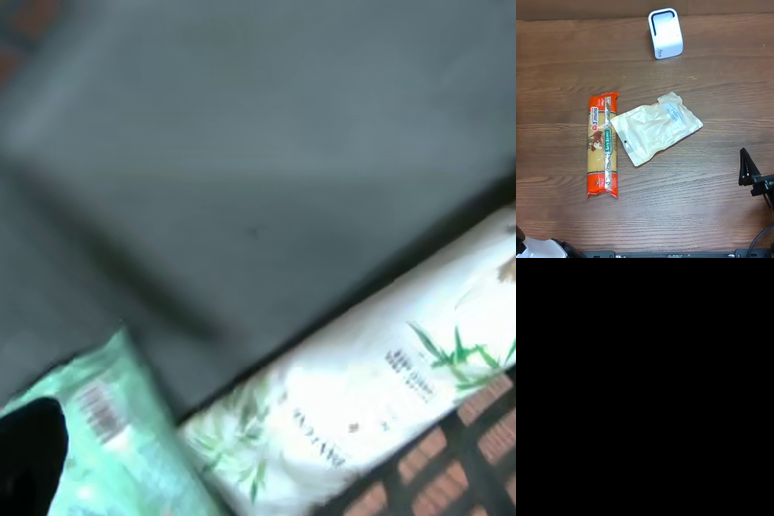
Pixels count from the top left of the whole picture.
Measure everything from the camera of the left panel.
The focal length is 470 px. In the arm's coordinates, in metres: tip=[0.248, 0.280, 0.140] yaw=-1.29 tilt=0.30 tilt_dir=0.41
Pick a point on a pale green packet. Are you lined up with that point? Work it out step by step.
Pale green packet: pixel (89, 432)
Where the gripper would land: (312, 289)
Offset right in the picture: about -0.098 m
Offset up in the picture: about -0.062 m
Picture right, in the arm's axes = (cos(yaw), sin(yaw)) = (cos(-1.29), sin(-1.29)) = (0.277, -0.961)
Picture up, in the arm's axes = (-sin(yaw), cos(yaw)) = (0.961, 0.277)
Move = offset right * picture right + offset up * picture up = -0.098 * (0.277, -0.961) + (-0.062) * (0.961, 0.277) = (-0.087, 0.077) m
Target = tip + move = (0.248, 0.280) + (-0.087, 0.077) = (0.161, 0.357) m
Distance to move = sqrt((-0.087)^2 + 0.077^2) = 0.116 m
Lined up (within 0.02 m)? 0.116 >= 0.02, so no
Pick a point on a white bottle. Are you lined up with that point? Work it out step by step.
White bottle: pixel (417, 360)
Where the gripper would land: (312, 289)
Offset right in the picture: about 0.042 m
Offset up in the picture: about -0.019 m
Picture right, in the arm's axes = (cos(yaw), sin(yaw)) = (cos(-1.29), sin(-1.29)) = (0.277, -0.961)
Picture up, in the arm's axes = (-sin(yaw), cos(yaw)) = (0.961, 0.277)
Move = offset right * picture right + offset up * picture up = 0.042 * (0.277, -0.961) + (-0.019) * (0.961, 0.277) = (-0.007, -0.046) m
Target = tip + move = (0.248, 0.280) + (-0.007, -0.046) = (0.241, 0.234) m
Distance to move = sqrt((-0.007)^2 + (-0.046)^2) = 0.047 m
Lined up (within 0.02 m)? 0.047 >= 0.02, so no
